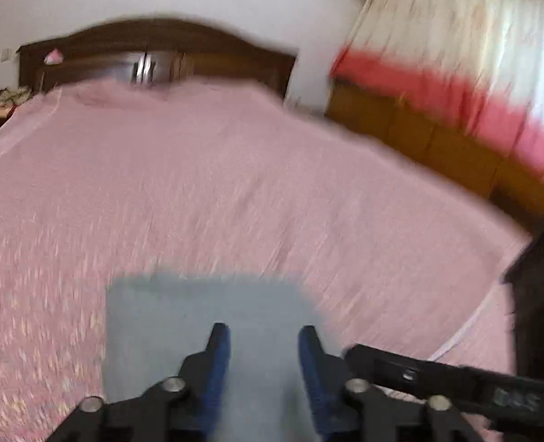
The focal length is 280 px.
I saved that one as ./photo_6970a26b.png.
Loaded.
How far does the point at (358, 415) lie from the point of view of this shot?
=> About 2.4 in.
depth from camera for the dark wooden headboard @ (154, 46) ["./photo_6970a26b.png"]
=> I'd estimate 68.9 in.
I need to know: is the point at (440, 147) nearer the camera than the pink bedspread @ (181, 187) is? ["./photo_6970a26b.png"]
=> No
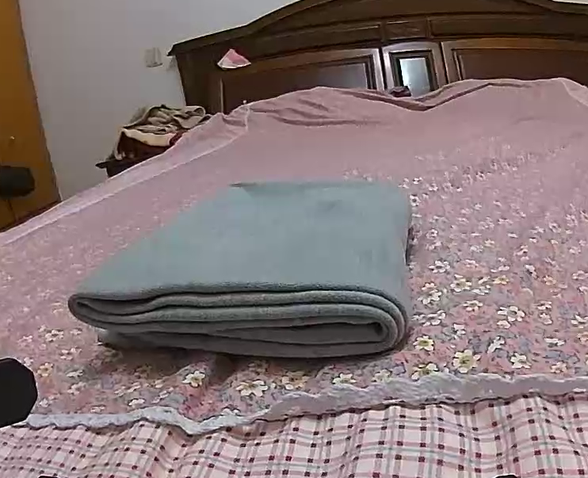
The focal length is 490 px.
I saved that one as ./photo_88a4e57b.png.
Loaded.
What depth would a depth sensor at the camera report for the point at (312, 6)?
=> I'd say 88.1 in.
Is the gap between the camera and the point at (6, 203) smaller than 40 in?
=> No
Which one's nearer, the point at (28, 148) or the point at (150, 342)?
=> I'd say the point at (150, 342).
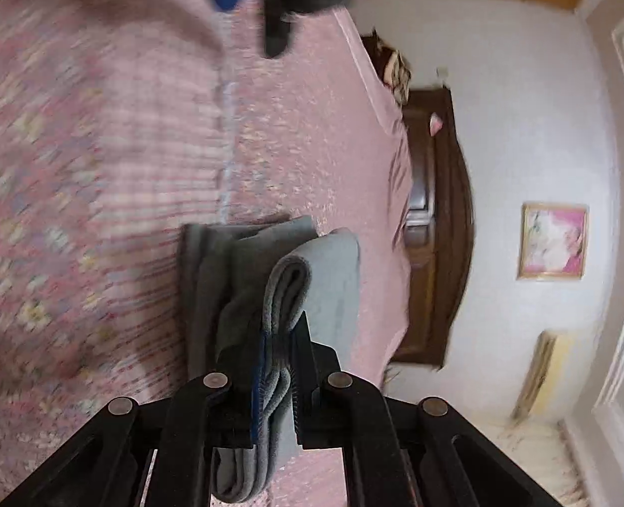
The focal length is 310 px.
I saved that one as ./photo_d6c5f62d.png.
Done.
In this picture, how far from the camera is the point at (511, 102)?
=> Roughly 74.0 in.
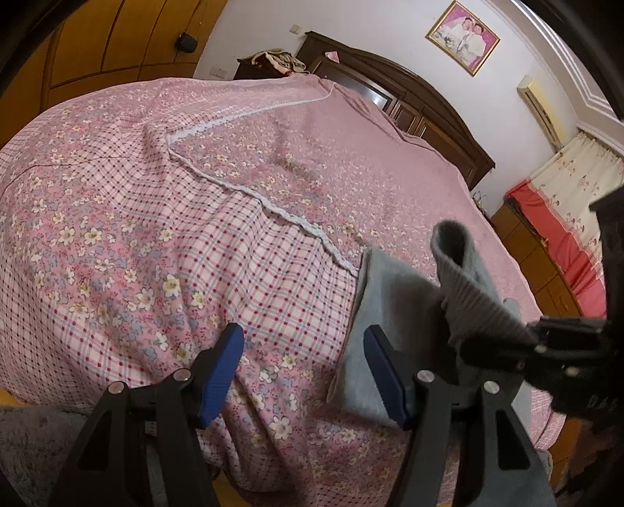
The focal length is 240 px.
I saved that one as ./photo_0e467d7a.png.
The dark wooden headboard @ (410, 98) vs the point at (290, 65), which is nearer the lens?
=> Should be the point at (290, 65).
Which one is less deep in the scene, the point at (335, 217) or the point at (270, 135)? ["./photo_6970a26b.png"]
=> The point at (335, 217).
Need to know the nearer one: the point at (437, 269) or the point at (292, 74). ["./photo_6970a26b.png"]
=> I'd say the point at (437, 269).
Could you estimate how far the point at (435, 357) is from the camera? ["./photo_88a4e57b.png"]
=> I'd say 7.0 in.
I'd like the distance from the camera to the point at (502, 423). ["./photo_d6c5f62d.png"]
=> Its depth is about 101.7 in.
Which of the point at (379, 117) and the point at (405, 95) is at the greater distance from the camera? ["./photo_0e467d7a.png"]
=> I'd go with the point at (405, 95).
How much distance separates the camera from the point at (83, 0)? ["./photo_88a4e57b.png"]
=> I'd estimate 95.4 in.
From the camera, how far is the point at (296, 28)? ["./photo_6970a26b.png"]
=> 91.2 in, roughly.
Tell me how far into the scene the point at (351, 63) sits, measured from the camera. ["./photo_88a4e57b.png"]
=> Estimated at 88.6 in.
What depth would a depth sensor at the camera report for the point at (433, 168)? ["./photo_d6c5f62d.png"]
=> Looks like 84.4 in.
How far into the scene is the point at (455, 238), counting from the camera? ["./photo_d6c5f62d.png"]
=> Depth: 88.6 in.
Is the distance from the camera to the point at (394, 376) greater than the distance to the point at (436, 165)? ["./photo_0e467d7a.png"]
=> No
